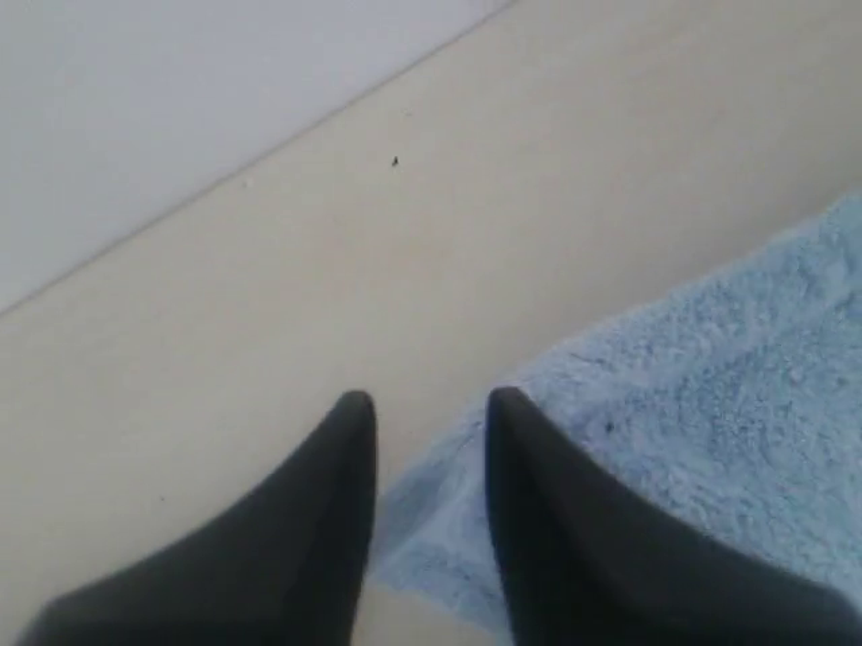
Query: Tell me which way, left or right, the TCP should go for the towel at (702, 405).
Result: right
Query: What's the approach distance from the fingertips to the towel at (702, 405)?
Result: about 11.4 cm
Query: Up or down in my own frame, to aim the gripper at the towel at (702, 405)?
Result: down
